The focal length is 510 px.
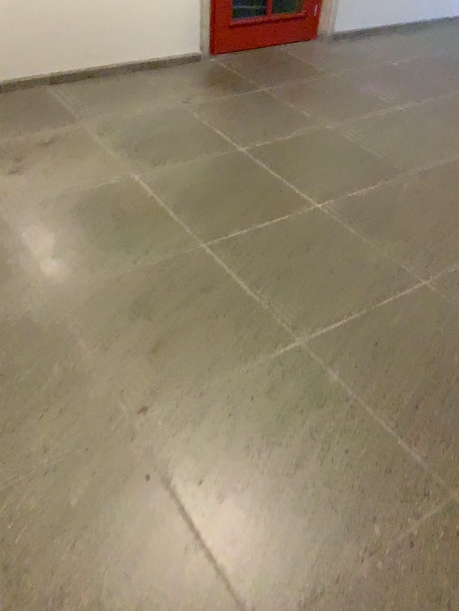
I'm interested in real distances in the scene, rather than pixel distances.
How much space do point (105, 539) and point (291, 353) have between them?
2.84ft

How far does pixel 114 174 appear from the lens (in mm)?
2705

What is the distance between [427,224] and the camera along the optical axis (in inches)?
98.9

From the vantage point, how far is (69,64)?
3521 mm

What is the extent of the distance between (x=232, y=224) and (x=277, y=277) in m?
0.42

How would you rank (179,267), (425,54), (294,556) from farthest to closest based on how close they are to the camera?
(425,54)
(179,267)
(294,556)

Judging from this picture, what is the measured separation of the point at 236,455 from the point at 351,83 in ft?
11.0

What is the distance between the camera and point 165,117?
10.8 feet

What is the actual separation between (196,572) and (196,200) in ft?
5.70

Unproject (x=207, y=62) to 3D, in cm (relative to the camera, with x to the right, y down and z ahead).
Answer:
(-16, -189, 407)

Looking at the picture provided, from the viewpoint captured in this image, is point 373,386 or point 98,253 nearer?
point 373,386

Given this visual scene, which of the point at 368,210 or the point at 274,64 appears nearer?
the point at 368,210

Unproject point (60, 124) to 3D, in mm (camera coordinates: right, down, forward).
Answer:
(-1031, -1070, 3111)

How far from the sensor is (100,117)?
10.6 ft

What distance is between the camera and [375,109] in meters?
3.57

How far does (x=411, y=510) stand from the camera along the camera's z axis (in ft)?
4.64

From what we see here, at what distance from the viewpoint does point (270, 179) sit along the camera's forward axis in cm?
275

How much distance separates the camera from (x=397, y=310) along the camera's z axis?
6.66ft

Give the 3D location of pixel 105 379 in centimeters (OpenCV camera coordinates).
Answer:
(-41, 27, 170)

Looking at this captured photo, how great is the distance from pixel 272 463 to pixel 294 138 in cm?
222

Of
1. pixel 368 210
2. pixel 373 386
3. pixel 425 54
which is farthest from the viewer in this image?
pixel 425 54

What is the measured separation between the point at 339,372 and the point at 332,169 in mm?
1488

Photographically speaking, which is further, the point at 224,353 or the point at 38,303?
the point at 38,303
